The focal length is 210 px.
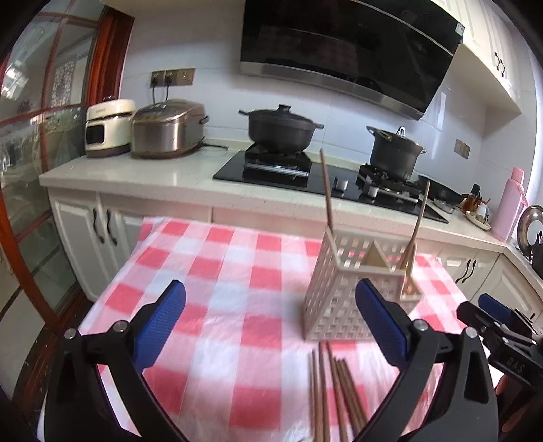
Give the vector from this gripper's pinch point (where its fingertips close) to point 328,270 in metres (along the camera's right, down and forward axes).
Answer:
(0.064, 0.017, 0.091)

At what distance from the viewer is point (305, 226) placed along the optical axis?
0.495 metres

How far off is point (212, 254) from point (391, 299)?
32.7cm

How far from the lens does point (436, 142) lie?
0.884 metres

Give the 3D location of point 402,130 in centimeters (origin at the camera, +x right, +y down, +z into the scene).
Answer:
(50.2, -35.7, 62.6)

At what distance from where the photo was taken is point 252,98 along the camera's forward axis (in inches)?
33.62

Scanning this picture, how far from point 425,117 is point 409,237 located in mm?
865

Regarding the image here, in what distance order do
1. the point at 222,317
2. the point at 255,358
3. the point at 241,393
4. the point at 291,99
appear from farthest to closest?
the point at 291,99, the point at 222,317, the point at 255,358, the point at 241,393

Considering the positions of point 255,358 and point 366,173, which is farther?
point 366,173

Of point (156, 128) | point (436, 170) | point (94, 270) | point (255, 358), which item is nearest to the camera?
point (255, 358)

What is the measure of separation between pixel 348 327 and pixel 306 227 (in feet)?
0.942

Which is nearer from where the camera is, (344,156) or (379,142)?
(379,142)

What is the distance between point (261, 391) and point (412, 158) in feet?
2.651

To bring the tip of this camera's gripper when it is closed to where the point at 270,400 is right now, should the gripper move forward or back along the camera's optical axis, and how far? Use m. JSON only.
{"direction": "forward", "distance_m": 0.047}

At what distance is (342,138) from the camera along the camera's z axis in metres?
0.933

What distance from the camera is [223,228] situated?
494 millimetres

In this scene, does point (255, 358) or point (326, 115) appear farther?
point (326, 115)

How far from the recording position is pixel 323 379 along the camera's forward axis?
0.672 ft

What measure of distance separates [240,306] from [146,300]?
0.152 meters

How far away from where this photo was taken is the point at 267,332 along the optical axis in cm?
26.9

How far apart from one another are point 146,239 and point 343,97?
991 mm

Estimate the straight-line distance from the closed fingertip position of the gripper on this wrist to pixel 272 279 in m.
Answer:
0.247

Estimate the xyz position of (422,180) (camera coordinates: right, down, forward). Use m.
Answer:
(0.802, -0.227, 0.878)

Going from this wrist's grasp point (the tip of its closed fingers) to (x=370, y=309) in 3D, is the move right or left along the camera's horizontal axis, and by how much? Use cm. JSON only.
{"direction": "right", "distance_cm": 5.0}

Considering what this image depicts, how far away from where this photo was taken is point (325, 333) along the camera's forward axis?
0.245m

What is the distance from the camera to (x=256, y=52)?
2.092 ft

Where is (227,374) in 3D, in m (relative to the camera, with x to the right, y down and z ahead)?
(-0.052, 0.181, 0.202)
